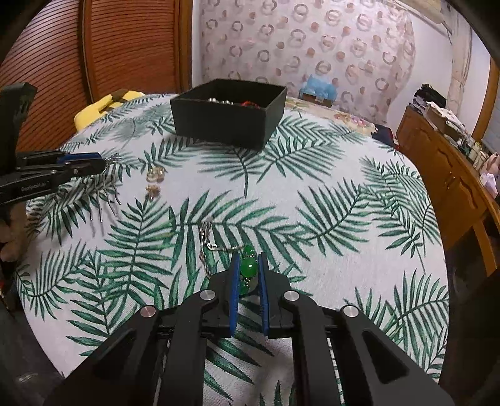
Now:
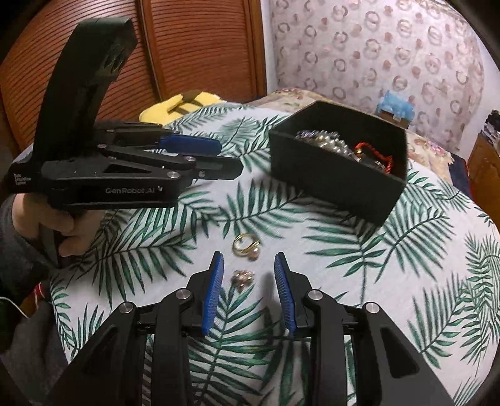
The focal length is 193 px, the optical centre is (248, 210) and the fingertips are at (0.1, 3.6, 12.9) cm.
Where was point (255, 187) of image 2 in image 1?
[164, 143]
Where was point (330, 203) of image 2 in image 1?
[219, 142]
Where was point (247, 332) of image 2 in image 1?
[157, 225]
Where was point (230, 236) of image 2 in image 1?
[145, 172]
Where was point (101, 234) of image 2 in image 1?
[52, 201]
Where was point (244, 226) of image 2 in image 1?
[154, 165]
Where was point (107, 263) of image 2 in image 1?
[58, 216]
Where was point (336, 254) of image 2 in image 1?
[222, 169]
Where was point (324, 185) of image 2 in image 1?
[210, 128]
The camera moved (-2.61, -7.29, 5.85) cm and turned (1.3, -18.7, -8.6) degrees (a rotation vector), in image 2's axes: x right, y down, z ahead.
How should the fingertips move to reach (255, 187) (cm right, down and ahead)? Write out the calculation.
Match in image 1: (164, 143)
Lens distortion: too large to triangulate
Depth ≈ 19.9 cm
Right of the camera = (x - centre x) · depth / focal length = (255 - 248) · 19.9 / 193 = 0.7 cm
Down from the camera = (y - centre y) · depth / focal length = (187 - 210) · 19.9 / 193 = -2.4 cm
Offset = (right, down, depth) - fingertips = (0.7, -2.4, 19.9) - (0.1, 3.6, 12.9) = (0.6, -6.0, 7.0) cm
Would closing now pinch that exact spot? no
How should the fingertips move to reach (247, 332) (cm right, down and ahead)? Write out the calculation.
Match in image 1: (157, 225)
Lens distortion: too large to triangulate
Depth ≈ 11.0 cm
Right of the camera ≈ -0.1 cm
Down from the camera ≈ 8.1 cm
Offset = (right, down, depth) - fingertips = (-0.1, 8.1, 11.0) - (0.1, 3.6, 12.9) = (-0.2, 4.5, -1.9) cm
Would closing now pinch that exact spot? no
